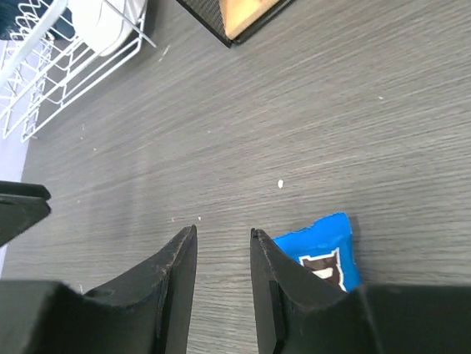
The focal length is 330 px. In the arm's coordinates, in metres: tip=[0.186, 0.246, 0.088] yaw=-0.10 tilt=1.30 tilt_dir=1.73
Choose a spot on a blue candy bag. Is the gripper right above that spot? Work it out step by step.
Blue candy bag: pixel (321, 246)
Where the gripper would land: (297, 256)
Error right in the image ≈ 0.017 m
Error up in the image ≈ 0.004 m
Image right, in the arm's axes = (cos(yaw), sin(yaw)) = (cos(-0.10), sin(-0.10)) = (0.995, -0.100)
Image up, in the arm's axes = (-sin(yaw), cos(yaw)) = (0.100, 0.995)
Move = error right × image right + error up × image up = 0.017 × (0.995, -0.100) + 0.004 × (0.100, 0.995) = (0.017, 0.002) m
New position = tip + move = (0.186, 0.246) + (0.017, 0.002) = (0.203, 0.248) m
Distance to move = √(0.017² + 0.002²) = 0.017 m
Lined up (within 0.02 m)? 0.017 < 0.02, so yes
